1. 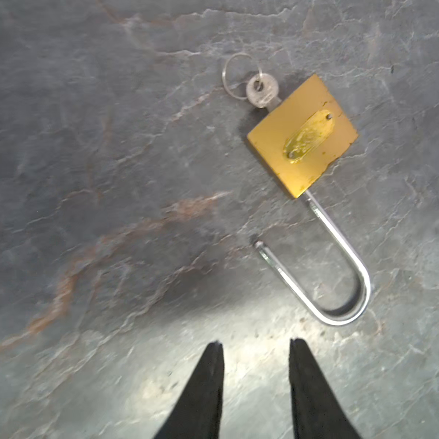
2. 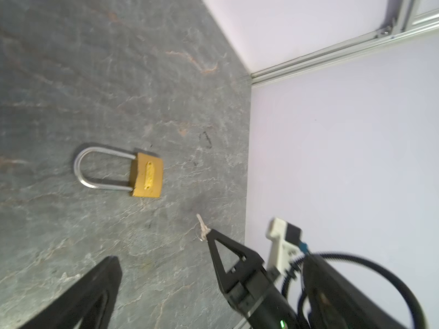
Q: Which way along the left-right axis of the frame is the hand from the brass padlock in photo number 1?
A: left
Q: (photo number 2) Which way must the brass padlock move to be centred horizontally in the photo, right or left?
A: right
